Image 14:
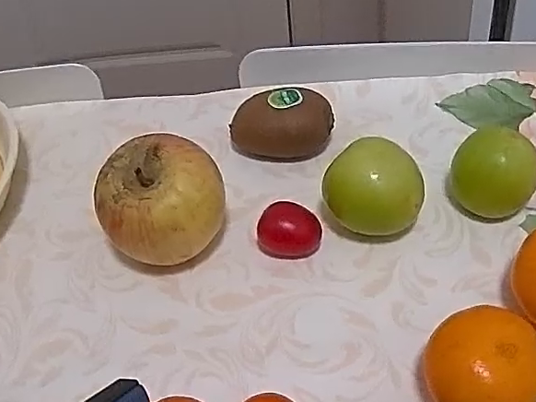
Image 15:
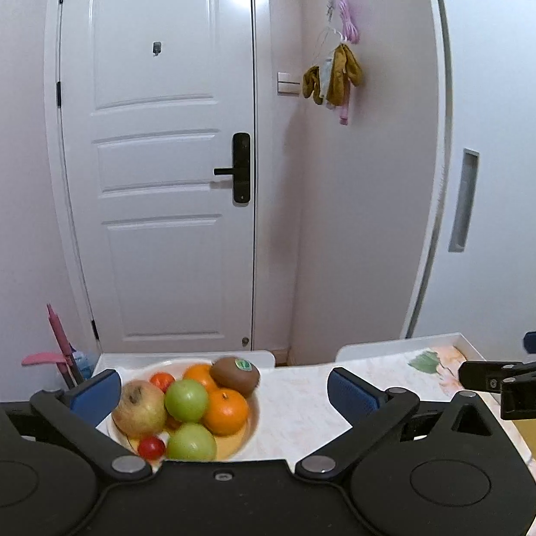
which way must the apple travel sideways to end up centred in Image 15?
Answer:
Right.
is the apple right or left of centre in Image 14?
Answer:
Left.
